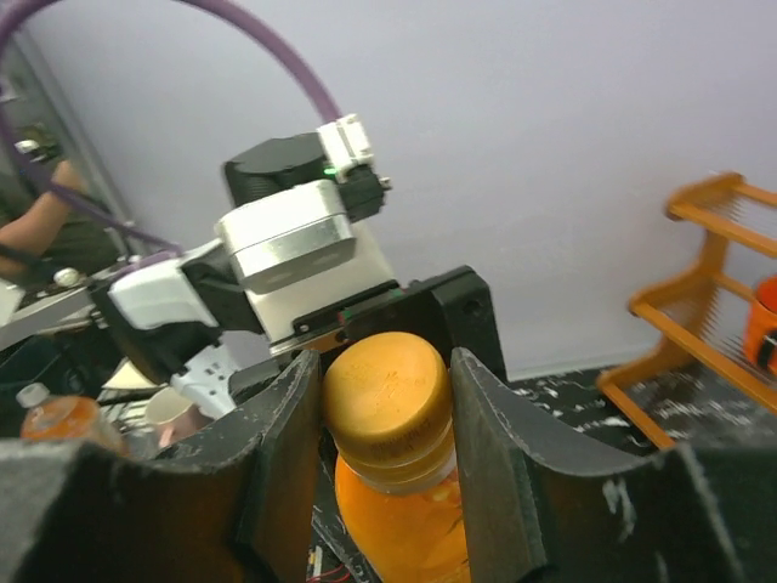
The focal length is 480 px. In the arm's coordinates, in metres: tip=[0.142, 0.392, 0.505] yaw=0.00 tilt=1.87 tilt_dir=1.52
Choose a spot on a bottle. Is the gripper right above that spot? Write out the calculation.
Bottle: pixel (386, 388)
Going straight down, the gripper lands at: (387, 358)
Gap right in the image ≈ 0.001 m
Gap up in the image ≈ -0.021 m
Image right, in the arm's axes = (cos(yaw), sin(yaw)) = (cos(0.00), sin(0.00)) = (1.000, 0.000)
Image up, in the arm's axes = (-sin(yaw), cos(yaw)) = (0.000, 1.000)
Move = gap right × image right + gap up × image up = 0.001 × (1.000, 0.000) + (-0.021) × (0.000, 1.000) = (0.001, -0.021) m
Target = tip + move = (0.142, 0.392) + (0.001, -0.021) = (0.143, 0.371) m
Distance to move = √(0.001² + (-0.021)²) = 0.021 m
Lined up (within 0.02 m)? 0.021 ≥ 0.02, so no
